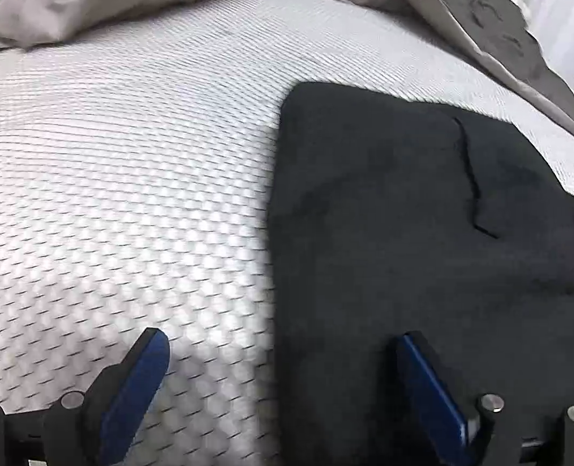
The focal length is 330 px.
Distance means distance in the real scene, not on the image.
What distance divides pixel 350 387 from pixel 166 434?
7.5cm

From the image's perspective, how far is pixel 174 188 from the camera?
0.189m

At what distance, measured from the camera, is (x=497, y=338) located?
12.5cm

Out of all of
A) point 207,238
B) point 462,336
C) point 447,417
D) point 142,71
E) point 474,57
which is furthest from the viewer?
point 474,57

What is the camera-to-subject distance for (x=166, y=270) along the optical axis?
0.154 m

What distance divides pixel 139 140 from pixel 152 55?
0.172m

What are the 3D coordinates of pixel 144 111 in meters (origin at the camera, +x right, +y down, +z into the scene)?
(-0.112, -0.098, 0.234)

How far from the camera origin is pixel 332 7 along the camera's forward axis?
0.566 metres

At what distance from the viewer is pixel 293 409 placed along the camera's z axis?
0.109 meters

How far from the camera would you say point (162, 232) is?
0.549 feet

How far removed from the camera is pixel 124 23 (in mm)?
355

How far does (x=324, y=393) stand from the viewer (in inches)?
4.33

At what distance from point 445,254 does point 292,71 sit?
0.886 ft

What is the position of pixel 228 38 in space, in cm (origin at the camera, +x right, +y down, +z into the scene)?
(-7.2, -24.6, 36.2)

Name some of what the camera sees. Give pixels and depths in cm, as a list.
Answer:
- bed (76, 175): 18.0 cm
- black pants (425, 240): 15.2 cm

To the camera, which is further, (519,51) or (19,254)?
(519,51)

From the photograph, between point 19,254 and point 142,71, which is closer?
point 19,254

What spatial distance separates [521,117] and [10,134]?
2.177 ft
